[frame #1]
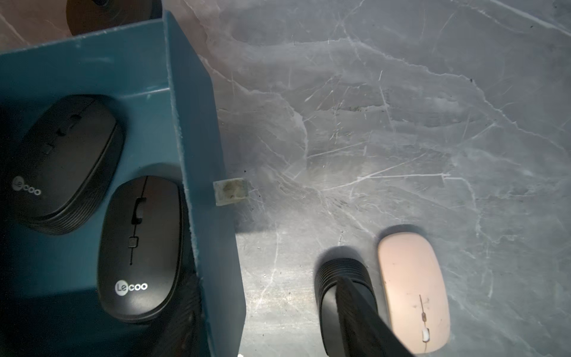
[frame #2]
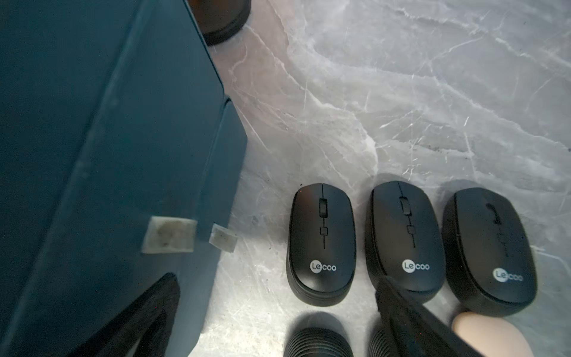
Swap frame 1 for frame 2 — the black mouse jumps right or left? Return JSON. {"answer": "right"}
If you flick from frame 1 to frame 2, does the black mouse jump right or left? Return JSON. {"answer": "right"}
